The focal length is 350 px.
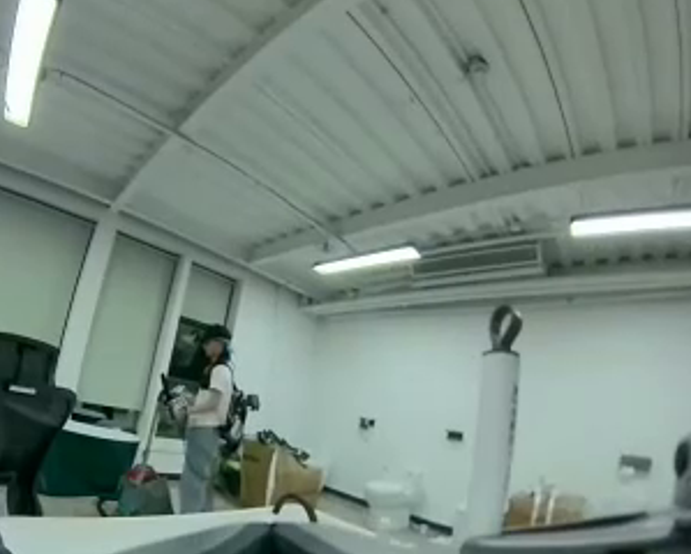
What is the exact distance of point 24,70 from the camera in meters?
1.26

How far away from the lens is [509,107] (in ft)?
6.55

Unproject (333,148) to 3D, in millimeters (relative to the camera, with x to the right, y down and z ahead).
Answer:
(-60, -904, 2478)

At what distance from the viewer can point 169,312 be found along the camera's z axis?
130.91 inches

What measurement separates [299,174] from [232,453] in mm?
2182

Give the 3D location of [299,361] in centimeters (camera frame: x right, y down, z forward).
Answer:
(-60.5, 113.8, 460.0)

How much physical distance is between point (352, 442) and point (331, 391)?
737 mm

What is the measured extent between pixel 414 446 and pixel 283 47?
143.06 inches

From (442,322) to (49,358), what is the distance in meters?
3.70

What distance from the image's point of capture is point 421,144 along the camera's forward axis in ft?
7.79

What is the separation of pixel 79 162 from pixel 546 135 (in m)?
3.55

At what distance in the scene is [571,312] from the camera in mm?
3206

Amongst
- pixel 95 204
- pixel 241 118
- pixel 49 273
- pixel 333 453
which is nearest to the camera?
pixel 241 118

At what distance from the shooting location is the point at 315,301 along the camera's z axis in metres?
4.85

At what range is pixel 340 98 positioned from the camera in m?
2.07

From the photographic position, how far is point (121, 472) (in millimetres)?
2125

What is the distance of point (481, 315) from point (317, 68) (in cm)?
285.4

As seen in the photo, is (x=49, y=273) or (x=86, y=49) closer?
(x=86, y=49)

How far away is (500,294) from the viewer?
3348 mm

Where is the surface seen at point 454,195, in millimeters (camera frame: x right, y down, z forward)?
(806, -613, 2663)

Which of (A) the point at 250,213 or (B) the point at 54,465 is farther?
(A) the point at 250,213

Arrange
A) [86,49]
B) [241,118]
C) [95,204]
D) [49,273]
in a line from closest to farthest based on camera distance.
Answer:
[86,49], [241,118], [49,273], [95,204]
